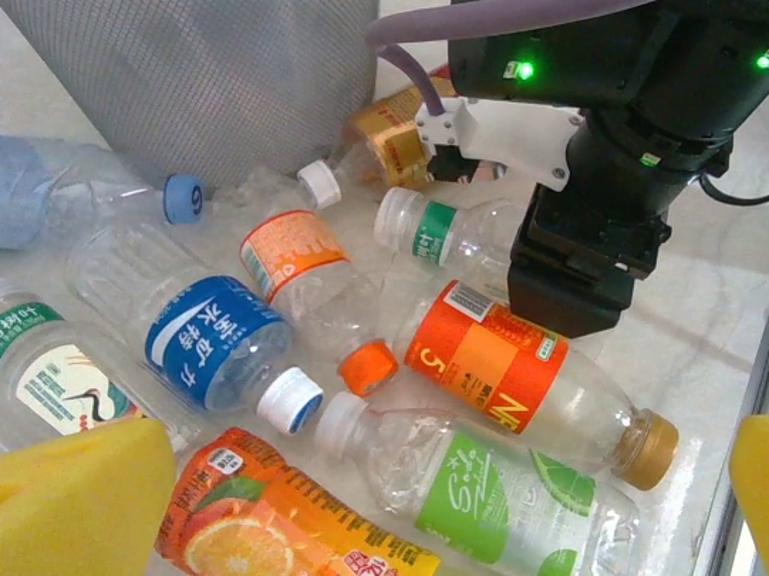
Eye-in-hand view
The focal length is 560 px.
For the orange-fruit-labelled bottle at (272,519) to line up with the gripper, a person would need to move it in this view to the right.
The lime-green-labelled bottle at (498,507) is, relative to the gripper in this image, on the right.
